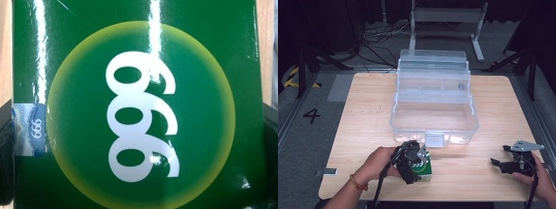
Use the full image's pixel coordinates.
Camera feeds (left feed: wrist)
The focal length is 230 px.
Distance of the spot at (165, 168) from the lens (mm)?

About 72 mm.

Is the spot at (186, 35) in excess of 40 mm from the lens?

Yep.

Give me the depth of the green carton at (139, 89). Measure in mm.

About 73 mm.

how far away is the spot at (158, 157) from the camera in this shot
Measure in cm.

About 7.2 cm.

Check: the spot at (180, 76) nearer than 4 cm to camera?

Nope.

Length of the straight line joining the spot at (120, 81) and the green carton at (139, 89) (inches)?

About 0.3 in.

